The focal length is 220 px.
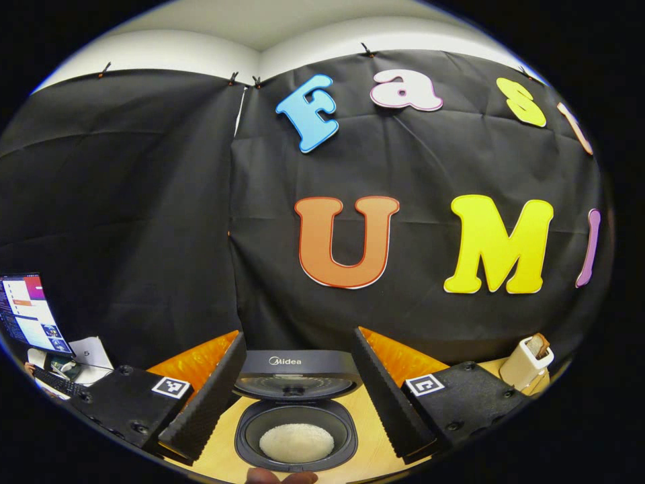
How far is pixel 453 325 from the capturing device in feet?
1.530

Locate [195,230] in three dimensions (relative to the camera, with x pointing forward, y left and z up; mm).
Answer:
(668, 454, 50)

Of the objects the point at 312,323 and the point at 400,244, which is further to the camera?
the point at 312,323

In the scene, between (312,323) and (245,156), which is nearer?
(312,323)

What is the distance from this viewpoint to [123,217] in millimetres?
463

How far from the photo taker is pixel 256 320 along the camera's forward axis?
2.437 ft

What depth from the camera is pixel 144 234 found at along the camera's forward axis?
0.530 metres

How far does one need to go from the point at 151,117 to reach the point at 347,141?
71.9 centimetres

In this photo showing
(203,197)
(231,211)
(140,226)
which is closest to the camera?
(140,226)

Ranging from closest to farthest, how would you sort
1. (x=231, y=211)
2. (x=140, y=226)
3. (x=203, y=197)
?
1. (x=140, y=226)
2. (x=203, y=197)
3. (x=231, y=211)

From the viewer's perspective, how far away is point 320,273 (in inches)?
24.87

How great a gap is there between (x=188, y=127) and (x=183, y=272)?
0.641 meters

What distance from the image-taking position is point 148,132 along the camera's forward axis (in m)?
0.458

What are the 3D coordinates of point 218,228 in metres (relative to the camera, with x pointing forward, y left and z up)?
(0.738, 0.392, 0.058)

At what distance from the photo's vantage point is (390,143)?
21.15 inches

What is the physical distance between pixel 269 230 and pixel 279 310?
31.8cm

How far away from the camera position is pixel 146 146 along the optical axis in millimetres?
471

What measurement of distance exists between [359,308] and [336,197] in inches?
14.74

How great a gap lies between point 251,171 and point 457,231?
736 millimetres

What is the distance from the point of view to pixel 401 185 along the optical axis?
536mm

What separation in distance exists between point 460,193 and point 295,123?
0.618 meters

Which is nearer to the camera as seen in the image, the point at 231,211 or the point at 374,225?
the point at 374,225

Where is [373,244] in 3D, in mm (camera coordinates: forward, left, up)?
(571, -141, -7)
